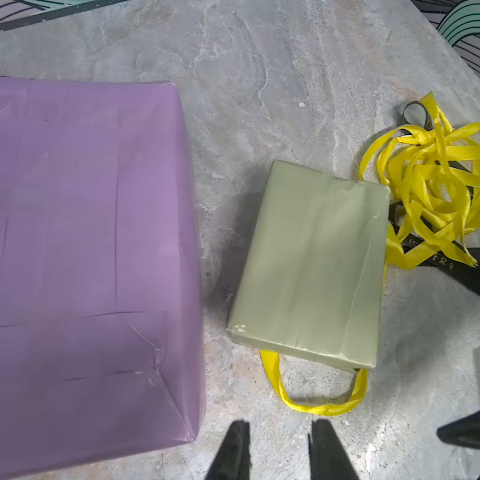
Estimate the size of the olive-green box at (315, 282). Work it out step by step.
Actual size ≈ 17.3 cm
Opposite edges: (298, 357), (341, 179)
Apparent size = √((341 - 298)² + (357 - 179)²) = 183 px
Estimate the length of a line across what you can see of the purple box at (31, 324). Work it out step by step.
Actual size ≈ 23.0 cm
Opposite edges: (31, 80), (31, 472)
Apparent size = 472 - 80 = 392 px
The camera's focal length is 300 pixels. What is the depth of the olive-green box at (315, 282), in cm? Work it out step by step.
Depth = focal length × actual size / apparent size = 300 × 17.3 / 183 = 28.4 cm
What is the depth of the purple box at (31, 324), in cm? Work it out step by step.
Depth = focal length × actual size / apparent size = 300 × 23.0 / 392 = 17.6 cm
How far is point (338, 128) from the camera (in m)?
0.415
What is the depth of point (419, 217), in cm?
36.6
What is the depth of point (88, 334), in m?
0.167
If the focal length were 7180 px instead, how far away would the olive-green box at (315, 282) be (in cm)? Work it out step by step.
Depth = focal length × actual size / apparent size = 7180 × 17.3 / 183 = 678.8 cm
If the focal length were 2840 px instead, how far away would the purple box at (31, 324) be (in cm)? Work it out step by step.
Depth = focal length × actual size / apparent size = 2840 × 23.0 / 392 = 166.6 cm
